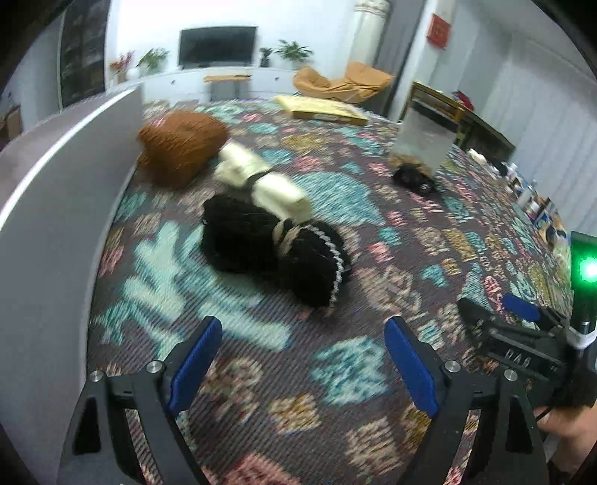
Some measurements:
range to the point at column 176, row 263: 15.0cm
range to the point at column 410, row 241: 21.6cm
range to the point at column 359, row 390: 12.0cm
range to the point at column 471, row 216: 29.2cm
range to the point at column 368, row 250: 19.6cm
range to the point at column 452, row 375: 6.2cm
